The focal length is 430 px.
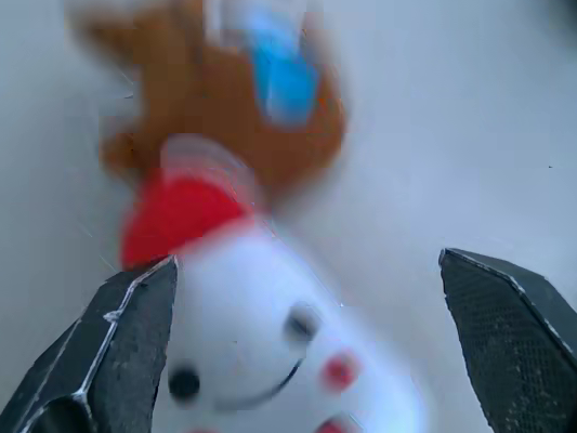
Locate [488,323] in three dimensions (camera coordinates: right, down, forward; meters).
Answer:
(0.039, 0.021, 0.084)

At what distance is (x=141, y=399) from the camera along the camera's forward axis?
2.94 inches

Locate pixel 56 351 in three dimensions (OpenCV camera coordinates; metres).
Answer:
(-0.035, 0.021, 0.063)

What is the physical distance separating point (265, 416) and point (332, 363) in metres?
0.02

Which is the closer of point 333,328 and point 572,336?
point 572,336

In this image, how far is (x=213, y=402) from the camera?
0.11 m

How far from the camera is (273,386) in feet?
0.36

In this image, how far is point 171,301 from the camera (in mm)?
98

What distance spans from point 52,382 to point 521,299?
7.5 cm

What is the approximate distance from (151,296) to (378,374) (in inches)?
2.78

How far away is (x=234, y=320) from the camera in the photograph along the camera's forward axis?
110mm

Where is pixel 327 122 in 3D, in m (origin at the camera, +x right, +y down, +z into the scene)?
(0.015, -0.036, 0.164)

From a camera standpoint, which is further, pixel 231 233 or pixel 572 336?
pixel 231 233

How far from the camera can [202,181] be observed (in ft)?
0.41

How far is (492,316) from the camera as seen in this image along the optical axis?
82mm

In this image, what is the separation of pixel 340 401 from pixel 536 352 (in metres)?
0.06

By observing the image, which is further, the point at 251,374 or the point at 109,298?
the point at 251,374

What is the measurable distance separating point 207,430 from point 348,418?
37 millimetres

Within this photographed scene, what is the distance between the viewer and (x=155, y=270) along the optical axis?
0.286 feet

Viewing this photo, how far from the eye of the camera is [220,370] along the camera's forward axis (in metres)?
0.11
